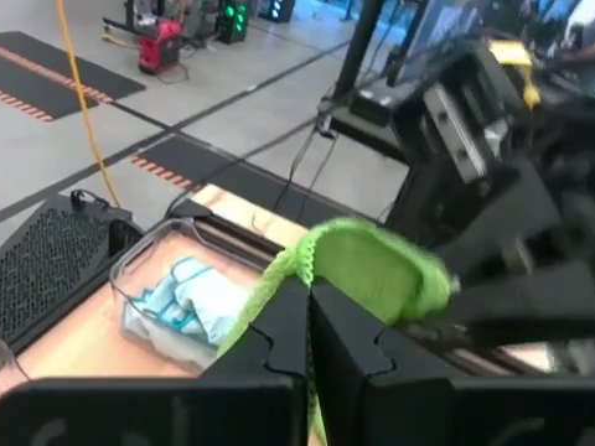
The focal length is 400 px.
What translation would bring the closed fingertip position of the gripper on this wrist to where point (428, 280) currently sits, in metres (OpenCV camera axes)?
(0.041, -0.001, 0.027)

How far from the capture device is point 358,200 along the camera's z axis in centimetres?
274.3

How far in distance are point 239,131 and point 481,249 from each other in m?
3.055

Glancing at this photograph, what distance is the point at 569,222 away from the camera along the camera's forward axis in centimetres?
17.7

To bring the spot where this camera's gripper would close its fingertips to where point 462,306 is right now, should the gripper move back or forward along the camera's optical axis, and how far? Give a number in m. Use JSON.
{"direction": "forward", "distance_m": 0.040}

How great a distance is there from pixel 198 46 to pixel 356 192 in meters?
2.838

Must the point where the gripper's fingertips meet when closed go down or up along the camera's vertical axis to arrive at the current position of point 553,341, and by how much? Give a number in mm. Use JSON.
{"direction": "down", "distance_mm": 27}

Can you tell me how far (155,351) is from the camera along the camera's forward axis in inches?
21.26

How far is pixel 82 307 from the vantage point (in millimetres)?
562

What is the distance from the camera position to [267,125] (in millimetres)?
3317

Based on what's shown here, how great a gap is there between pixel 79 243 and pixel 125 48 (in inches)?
138.40

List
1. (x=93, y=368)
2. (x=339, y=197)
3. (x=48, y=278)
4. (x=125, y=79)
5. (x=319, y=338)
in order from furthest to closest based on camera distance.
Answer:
(x=125, y=79) → (x=339, y=197) → (x=48, y=278) → (x=93, y=368) → (x=319, y=338)

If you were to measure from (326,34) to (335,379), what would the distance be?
6102 millimetres

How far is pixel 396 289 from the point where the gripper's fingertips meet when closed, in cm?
4.0

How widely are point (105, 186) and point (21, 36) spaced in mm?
2312

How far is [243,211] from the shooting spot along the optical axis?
85.5 cm

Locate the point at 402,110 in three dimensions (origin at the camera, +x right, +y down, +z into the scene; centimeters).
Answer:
(5.6, -6.0, 22.0)

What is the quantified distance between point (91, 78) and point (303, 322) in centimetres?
367.2

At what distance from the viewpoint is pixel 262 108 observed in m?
3.573

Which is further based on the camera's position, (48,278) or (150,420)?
(48,278)

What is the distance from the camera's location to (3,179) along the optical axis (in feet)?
6.380

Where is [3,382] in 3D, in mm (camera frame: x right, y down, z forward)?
(-348, 188, 445)

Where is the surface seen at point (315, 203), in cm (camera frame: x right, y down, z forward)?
(10.8, -12.1, 254.6)

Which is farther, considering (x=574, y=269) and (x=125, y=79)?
(x=125, y=79)

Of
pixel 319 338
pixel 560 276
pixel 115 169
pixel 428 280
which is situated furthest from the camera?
pixel 115 169

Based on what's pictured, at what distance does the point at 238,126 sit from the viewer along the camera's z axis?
3.156 meters

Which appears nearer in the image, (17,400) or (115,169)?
(17,400)
